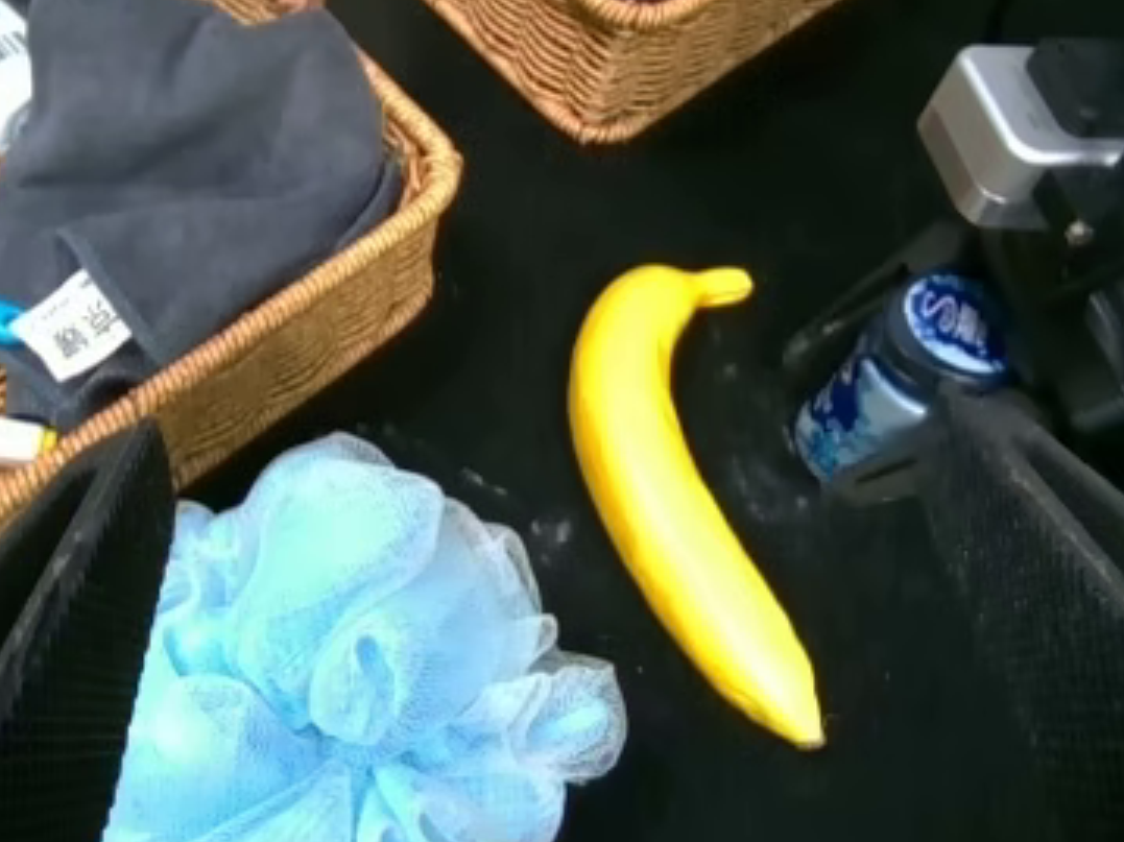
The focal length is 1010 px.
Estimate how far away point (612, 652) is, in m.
0.343
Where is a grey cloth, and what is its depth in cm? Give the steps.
Position in the image: (201, 173)
Edges: (31, 3), (239, 316)
Span in pixels = √((239 - 31)² + (316 - 3)²) = 376 px
True span ≈ 12.2 cm
Depth = focal length × true span / span in pixels = 1010 × 12.2 / 376 = 32.8 cm
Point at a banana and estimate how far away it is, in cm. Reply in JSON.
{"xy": [702, 583], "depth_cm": 33.0}
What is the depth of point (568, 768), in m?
0.248
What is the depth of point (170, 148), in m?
0.335
